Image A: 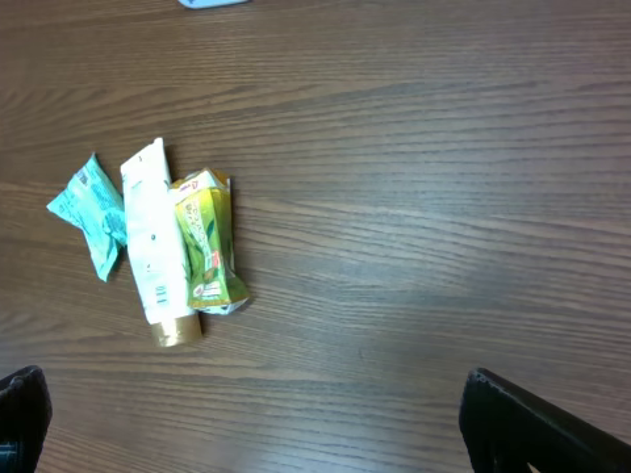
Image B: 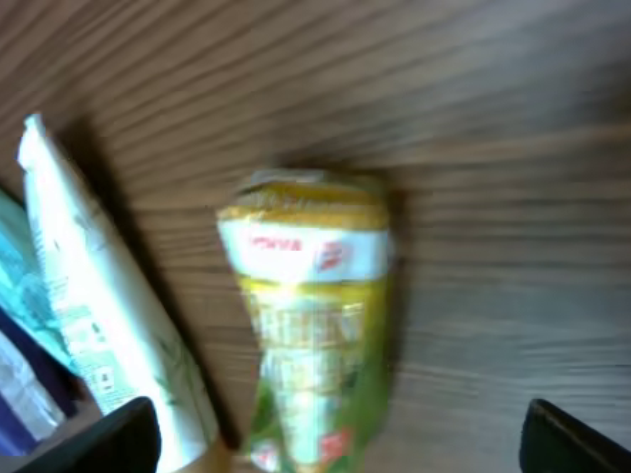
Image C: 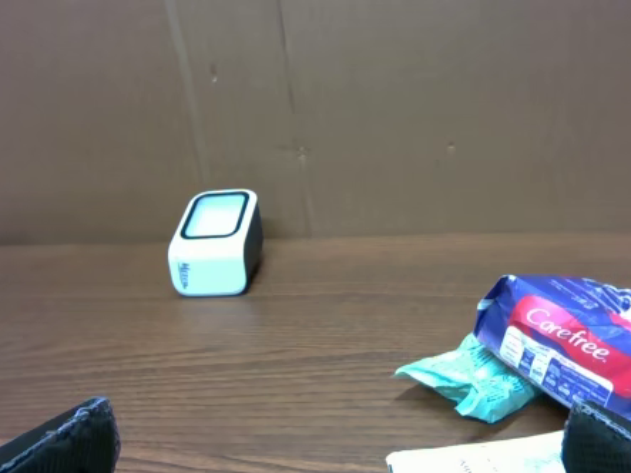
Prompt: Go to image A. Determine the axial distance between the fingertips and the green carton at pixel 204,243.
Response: approximately 11.5 inches

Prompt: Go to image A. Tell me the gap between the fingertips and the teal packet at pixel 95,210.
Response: approximately 16.4 inches

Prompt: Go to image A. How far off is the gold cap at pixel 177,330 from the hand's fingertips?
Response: approximately 12.8 inches

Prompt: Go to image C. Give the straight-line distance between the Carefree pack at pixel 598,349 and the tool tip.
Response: approximately 9.1 inches

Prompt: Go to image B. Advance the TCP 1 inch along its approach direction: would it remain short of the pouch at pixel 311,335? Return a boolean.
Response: true

